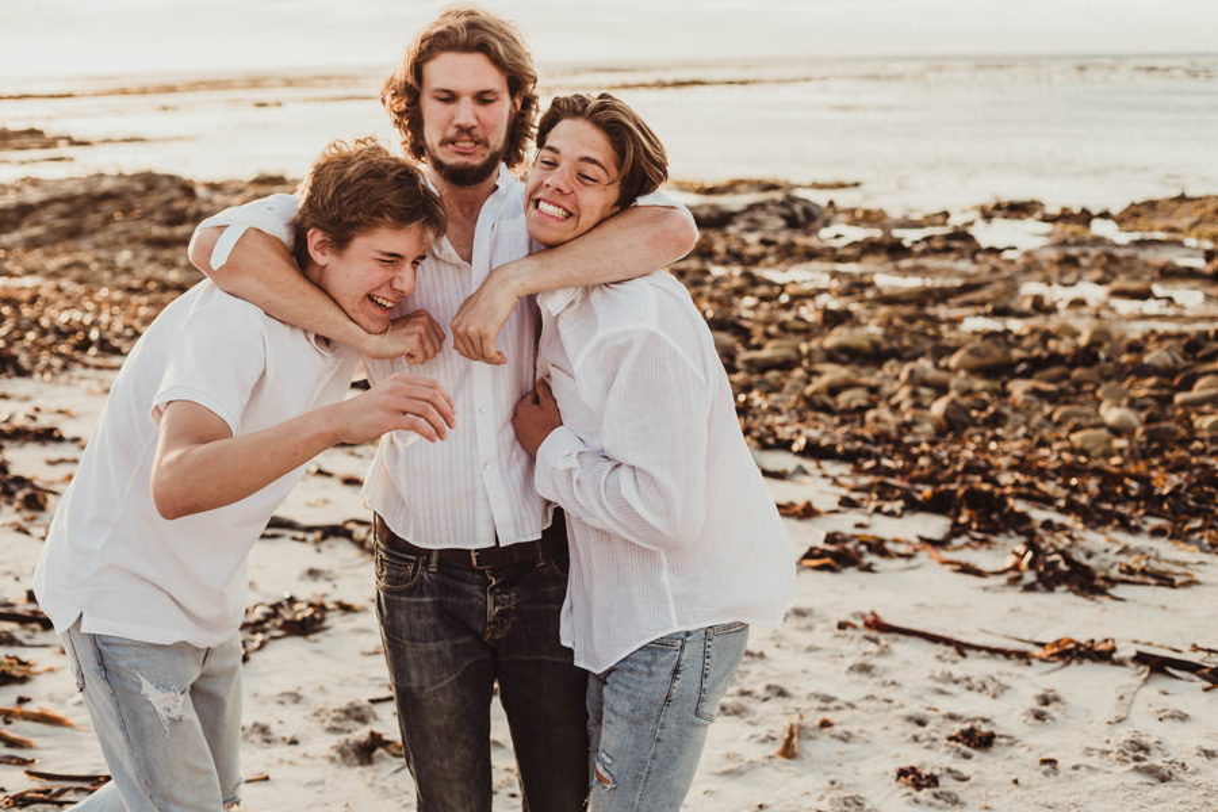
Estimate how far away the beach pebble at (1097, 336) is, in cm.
1077.3
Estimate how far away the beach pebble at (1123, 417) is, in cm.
842.2
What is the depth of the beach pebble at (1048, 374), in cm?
977.3
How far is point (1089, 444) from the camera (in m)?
7.988
